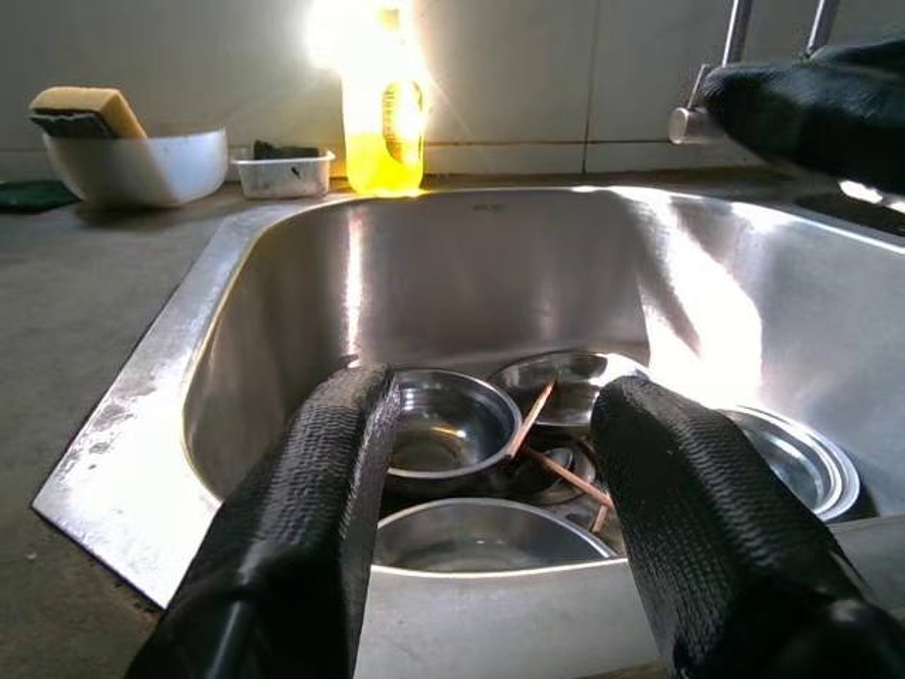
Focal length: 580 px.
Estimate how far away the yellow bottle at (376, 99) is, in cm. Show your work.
True span: about 7.0 cm
Edges: (344, 101), (422, 97)
Apparent span = sqrt((422 - 344)^2 + (101 - 97)^2) = 78 px
Distance = focal length * true span / apparent span = 580 * 7.0 / 78 = 52.1 cm
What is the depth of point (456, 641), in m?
0.113
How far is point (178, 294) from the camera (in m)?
0.293
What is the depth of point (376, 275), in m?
0.542
